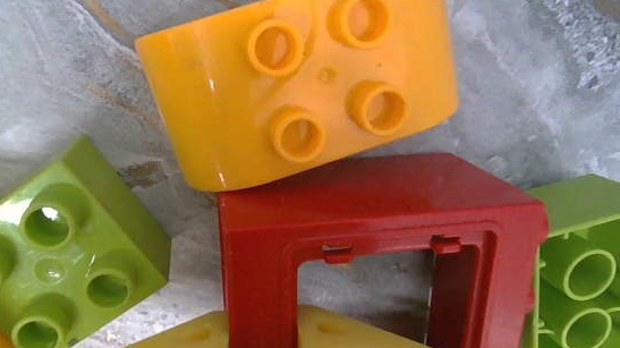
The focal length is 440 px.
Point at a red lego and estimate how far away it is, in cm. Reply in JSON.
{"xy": [346, 209], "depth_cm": 7.9}
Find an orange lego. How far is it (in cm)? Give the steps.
Location: (281, 86)
Edges: (164, 121), (449, 35)
Size in pixels = √((449 - 164)² + (121 - 35)²) = 298 px
Real size ≈ 5.7 cm
Distance from the camera = focal length × real size / size in pixels = 440 × 5.7 / 298 = 8.4 cm
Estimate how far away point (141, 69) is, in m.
0.092
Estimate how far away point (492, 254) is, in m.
0.081
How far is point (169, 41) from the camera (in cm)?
7.5
